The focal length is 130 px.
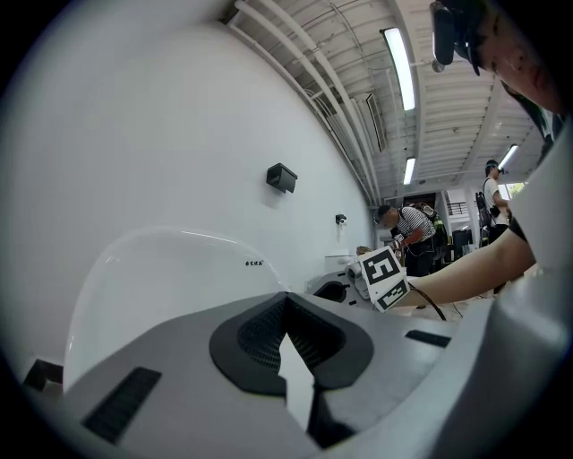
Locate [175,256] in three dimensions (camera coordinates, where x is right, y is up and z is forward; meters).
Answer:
(-0.209, -0.053, 0.208)

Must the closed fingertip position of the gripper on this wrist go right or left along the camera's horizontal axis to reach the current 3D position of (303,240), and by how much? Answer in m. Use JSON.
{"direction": "right", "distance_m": 0.116}

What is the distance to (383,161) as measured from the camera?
272.6cm

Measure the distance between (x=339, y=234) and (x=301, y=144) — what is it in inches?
43.03

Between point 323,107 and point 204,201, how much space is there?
7.366ft

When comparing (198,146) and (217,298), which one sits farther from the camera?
(198,146)

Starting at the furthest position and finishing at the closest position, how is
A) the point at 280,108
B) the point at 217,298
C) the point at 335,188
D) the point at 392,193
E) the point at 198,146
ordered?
the point at 392,193 → the point at 335,188 → the point at 280,108 → the point at 198,146 → the point at 217,298

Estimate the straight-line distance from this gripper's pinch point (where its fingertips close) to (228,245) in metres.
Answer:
0.233

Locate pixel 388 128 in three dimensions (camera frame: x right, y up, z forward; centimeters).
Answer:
(202.5, 201.6, 197.2)

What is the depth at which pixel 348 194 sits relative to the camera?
209.4 centimetres

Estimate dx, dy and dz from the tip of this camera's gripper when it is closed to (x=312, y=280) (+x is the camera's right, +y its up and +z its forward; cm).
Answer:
(20.0, -37.3, 95.3)

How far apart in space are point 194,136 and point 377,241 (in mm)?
4862

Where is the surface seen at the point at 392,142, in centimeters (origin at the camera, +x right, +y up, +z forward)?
(229.7, 189.4, 221.2)

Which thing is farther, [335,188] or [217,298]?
[335,188]

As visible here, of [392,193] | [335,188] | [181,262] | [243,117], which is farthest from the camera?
[392,193]

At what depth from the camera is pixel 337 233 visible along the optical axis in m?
1.537

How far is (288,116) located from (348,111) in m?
1.322

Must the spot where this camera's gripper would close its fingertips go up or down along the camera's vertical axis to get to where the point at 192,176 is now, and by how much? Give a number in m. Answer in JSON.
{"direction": "up", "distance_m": 0.276}

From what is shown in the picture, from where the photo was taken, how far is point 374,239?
3.976 meters

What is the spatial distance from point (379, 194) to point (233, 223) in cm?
429.2

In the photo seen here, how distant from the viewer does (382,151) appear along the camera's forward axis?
96.94 inches

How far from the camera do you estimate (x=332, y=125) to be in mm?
1866

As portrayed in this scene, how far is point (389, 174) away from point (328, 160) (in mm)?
2760

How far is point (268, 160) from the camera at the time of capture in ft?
2.703

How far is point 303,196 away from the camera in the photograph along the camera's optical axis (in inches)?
42.38

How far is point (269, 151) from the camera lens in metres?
0.846

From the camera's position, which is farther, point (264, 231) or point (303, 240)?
point (303, 240)
